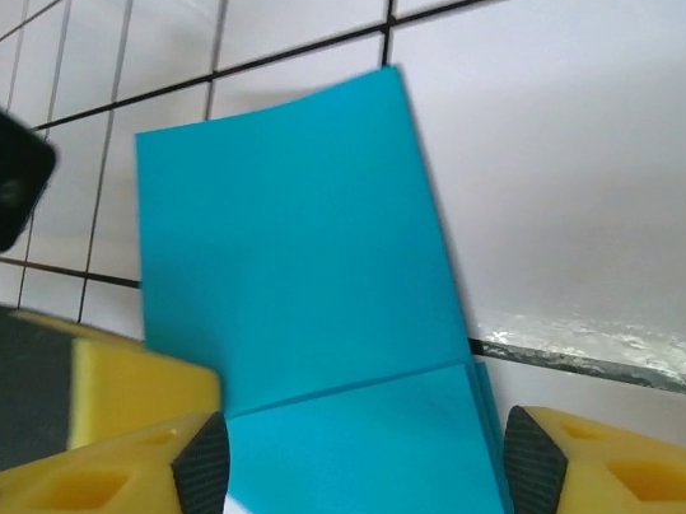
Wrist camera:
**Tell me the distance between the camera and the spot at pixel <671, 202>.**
0.108 metres.

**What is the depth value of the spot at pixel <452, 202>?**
0.143 metres.

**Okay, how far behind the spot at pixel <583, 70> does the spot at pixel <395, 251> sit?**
0.024 metres.

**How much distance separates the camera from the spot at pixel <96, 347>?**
0.124 metres.

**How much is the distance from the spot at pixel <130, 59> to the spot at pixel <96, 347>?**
0.223 metres.

